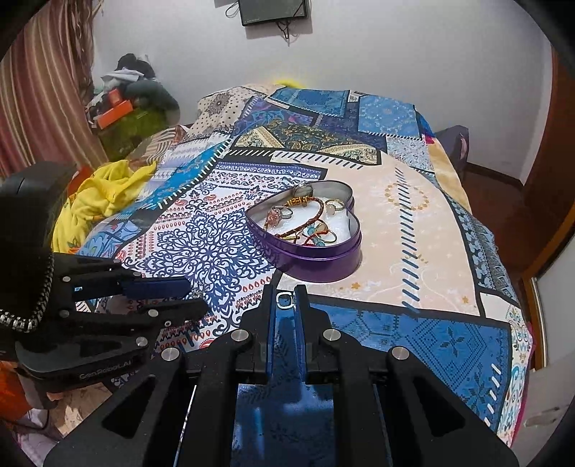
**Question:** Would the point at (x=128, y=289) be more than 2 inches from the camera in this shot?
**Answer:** Yes.

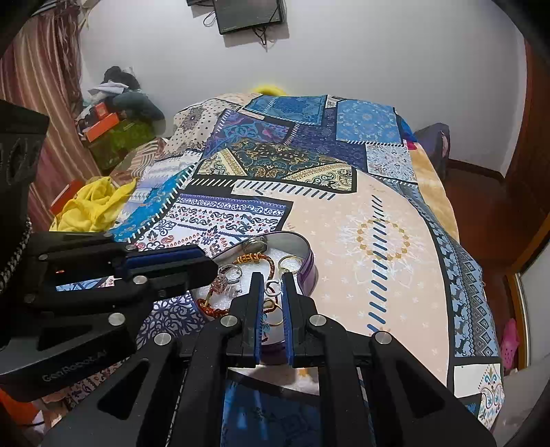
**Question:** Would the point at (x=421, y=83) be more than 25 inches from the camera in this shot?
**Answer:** Yes.

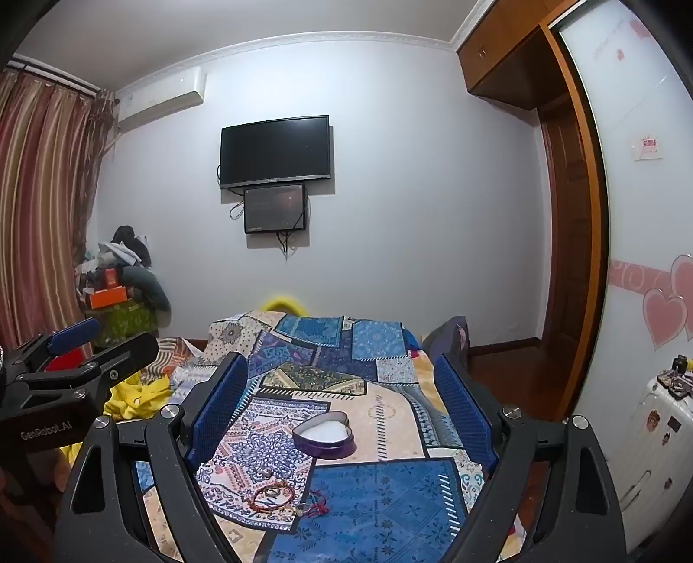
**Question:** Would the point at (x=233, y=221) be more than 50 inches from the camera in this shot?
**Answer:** Yes.

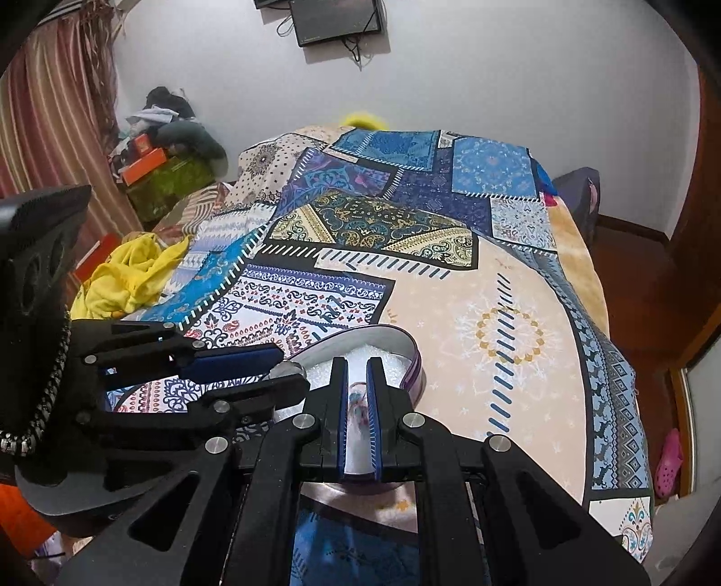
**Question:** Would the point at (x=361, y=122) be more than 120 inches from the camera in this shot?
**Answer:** No.

